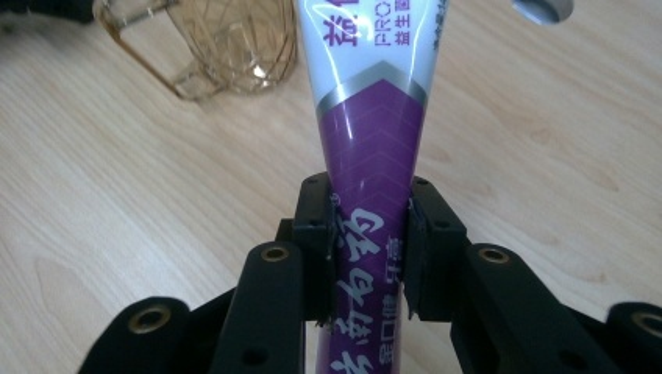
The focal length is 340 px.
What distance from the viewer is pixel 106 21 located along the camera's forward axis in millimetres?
159

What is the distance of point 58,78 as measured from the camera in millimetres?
246

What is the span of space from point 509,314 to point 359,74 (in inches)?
2.22

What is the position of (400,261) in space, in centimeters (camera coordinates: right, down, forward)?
(1.8, 2.0, 8.9)

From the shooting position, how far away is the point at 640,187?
225 millimetres

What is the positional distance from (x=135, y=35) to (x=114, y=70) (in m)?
0.033

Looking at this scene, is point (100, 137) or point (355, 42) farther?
point (100, 137)

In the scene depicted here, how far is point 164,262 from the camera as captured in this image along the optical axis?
0.206 metres

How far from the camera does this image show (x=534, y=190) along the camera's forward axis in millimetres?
223

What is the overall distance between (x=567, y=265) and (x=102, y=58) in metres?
0.352

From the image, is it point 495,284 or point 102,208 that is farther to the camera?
point 102,208

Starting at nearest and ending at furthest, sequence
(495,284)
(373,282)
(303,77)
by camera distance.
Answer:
(495,284), (373,282), (303,77)

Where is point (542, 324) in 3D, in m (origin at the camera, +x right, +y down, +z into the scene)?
(0.033, 0.021, 0.052)

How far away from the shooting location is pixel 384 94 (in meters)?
0.078

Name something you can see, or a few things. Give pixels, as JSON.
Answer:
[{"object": "cup", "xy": [233, 42]}]

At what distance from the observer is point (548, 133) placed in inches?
9.30

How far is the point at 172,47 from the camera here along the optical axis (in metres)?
0.252

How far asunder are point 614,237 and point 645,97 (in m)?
0.113
